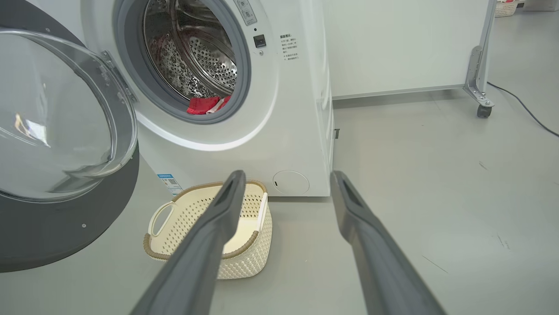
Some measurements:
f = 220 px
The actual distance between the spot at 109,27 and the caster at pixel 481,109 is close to one hundred twelve centimetres.
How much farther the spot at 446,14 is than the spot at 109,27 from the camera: twenty-eight centimetres.
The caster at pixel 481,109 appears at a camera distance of seventy-five centimetres.
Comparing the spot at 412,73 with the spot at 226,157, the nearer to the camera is the spot at 226,157.
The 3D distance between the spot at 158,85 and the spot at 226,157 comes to twenty-five centimetres.
